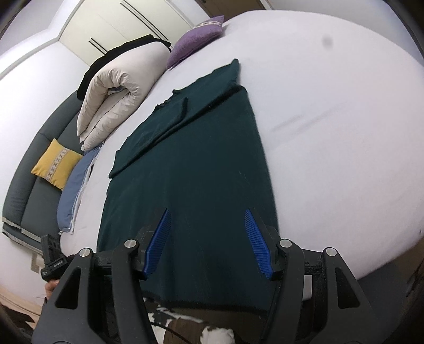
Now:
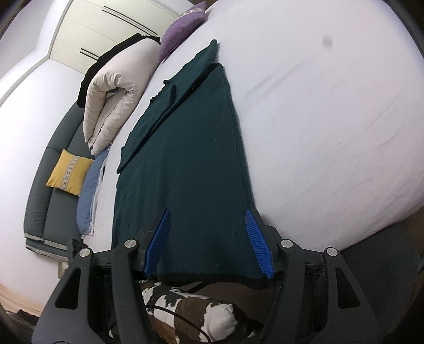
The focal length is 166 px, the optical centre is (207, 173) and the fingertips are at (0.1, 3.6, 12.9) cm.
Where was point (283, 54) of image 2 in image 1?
[314, 94]
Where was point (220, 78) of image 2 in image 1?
[245, 103]
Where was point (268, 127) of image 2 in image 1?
[297, 167]
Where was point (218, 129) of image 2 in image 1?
[242, 158]
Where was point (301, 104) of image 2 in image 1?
[332, 150]
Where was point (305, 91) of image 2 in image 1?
[336, 138]
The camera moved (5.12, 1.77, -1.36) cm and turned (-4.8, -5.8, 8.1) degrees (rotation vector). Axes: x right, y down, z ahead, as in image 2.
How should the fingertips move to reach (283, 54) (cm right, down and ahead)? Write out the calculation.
Same point in image 1: (314, 94)
Lens distortion: too large to triangulate
Estimated depth: about 18.6 cm
Right of the camera: about 11.7 cm
Down from the camera: about -18.2 cm
From the fingertips = (right, down, depth) - fingertips = (11.7, -18.2, 18.6) - (0.1, 3.6, 12.9) = (11.6, -21.8, 5.7) cm
Between the fingers? no
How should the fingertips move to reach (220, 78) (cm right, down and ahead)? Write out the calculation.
Same point in image 1: (245, 103)
Lens distortion: significant, but it mostly cancels in the depth
With the camera's turn undone = (245, 103) rotated by (4.8, 5.8, -8.1) degrees = (253, 78)
Disparity in x = 253 - 220 = 33 px
Pixels from centre = 253 - 207 = 46 px
Depth = (focal length * move right - pixels from centre * move ahead) / disparity = (166 * 5.12 - 46 * (-1.36)) / 33 = (849.92 - (-62.56)) / 33 = 912.48 / 33 = 27.7 cm
Right of the camera: about 2.5 cm
Down from the camera: about -18.1 cm
From the fingertips = (right, down, depth) - fingertips = (2.5, -18.1, 27.7) - (0.1, 3.6, 12.9) = (2.4, -21.7, 14.8) cm
Between the fingers? no
